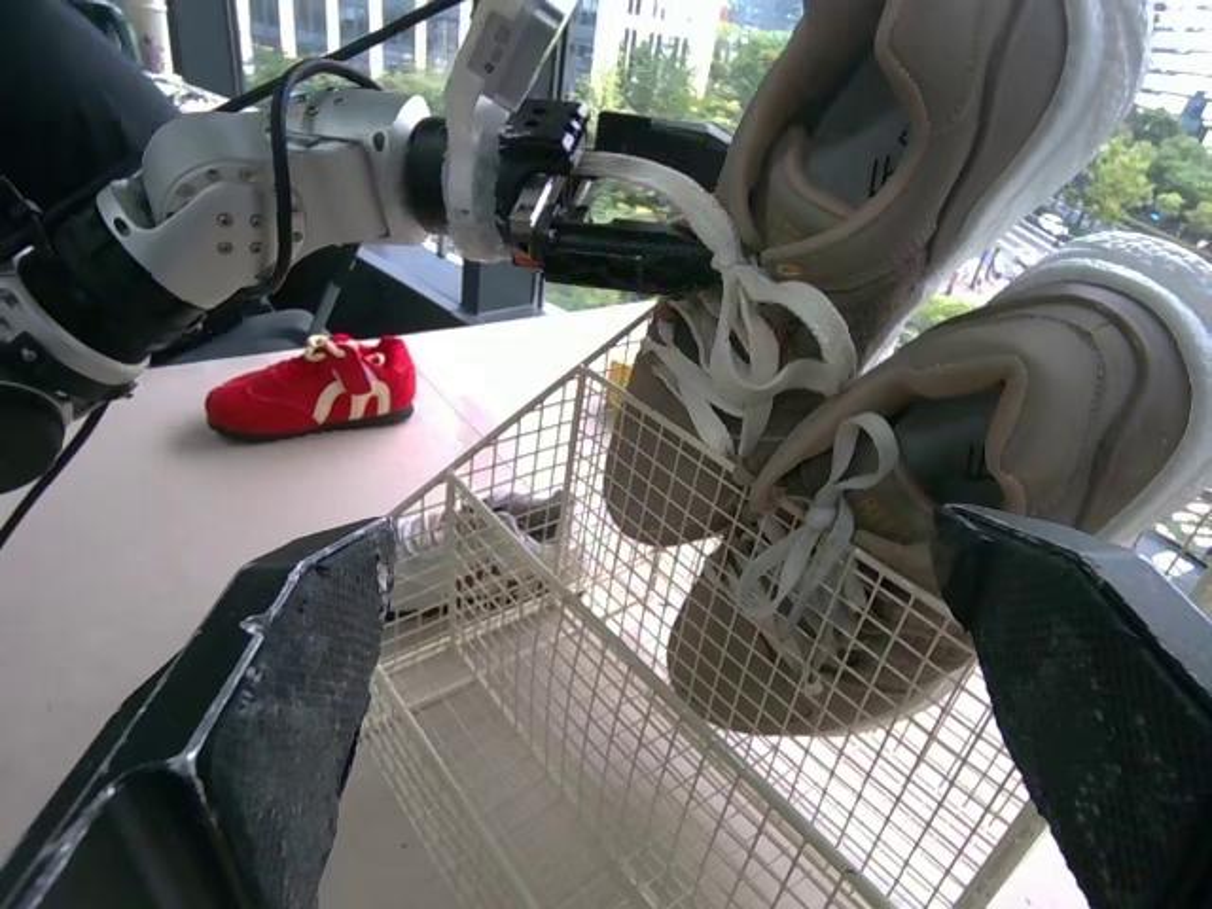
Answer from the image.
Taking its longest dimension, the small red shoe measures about 6.4 inches.
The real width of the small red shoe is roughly 2.6 inches.
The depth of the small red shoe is 23.0 inches.
